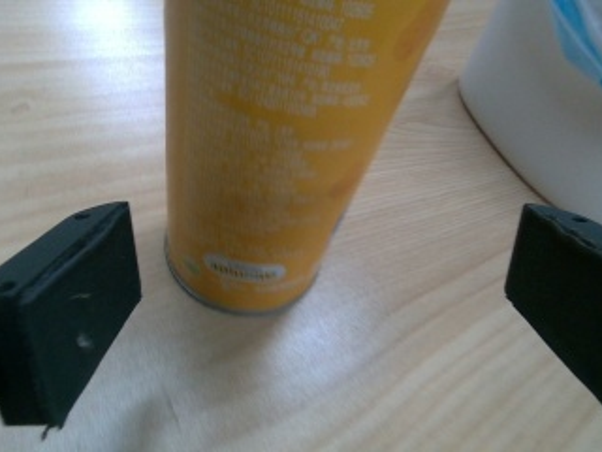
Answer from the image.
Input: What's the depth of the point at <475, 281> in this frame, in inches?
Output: 7.9 in
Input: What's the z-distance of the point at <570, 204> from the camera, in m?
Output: 0.245 m
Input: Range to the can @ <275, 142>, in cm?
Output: 9.9 cm
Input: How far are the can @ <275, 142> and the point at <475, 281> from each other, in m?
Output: 0.145 m
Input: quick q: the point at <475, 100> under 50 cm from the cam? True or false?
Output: True
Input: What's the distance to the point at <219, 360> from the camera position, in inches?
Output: 5.8 in
